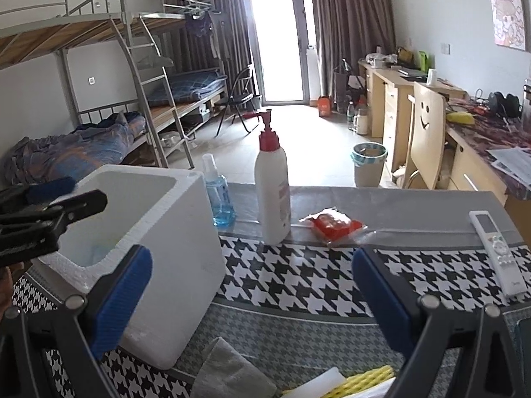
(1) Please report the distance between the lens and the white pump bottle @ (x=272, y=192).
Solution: Looks like 13.3 in.
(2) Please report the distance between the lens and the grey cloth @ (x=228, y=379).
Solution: Looks like 7.6 in.
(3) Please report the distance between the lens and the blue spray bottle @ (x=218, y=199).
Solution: Looks like 16.3 in.
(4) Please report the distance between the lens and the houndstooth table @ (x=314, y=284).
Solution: Looks like 12.1 in.
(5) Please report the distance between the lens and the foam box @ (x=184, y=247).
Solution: Looks like 9.5 in.
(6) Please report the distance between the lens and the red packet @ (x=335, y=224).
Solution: Looks like 14.5 in.
